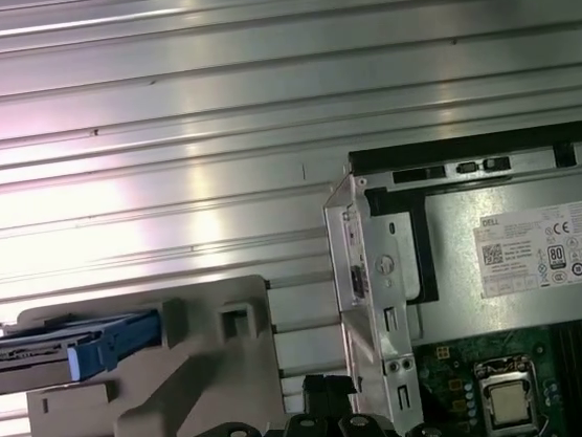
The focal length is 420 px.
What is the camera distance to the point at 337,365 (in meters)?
0.361

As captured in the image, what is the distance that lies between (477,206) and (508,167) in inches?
0.96

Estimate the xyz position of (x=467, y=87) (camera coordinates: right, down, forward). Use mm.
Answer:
(162, -120, 381)

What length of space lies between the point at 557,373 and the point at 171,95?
42.1cm

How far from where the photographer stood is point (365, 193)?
0.206 meters

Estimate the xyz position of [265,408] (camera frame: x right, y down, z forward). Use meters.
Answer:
(-0.022, 0.165, 0.353)

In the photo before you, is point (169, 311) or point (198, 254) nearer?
point (169, 311)

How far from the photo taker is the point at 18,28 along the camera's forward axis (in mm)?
390

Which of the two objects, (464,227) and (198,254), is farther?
(198,254)

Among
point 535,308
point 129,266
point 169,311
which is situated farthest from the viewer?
point 129,266

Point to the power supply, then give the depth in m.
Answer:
[456,304], 0.211 m

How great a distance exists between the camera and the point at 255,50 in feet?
1.266

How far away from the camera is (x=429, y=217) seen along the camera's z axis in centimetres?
21.4

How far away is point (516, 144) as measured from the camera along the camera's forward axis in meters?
0.206

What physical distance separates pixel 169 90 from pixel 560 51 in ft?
1.197

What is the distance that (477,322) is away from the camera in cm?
21.1

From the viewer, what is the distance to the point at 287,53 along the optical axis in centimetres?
38.5

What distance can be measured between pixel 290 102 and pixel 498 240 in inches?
9.13
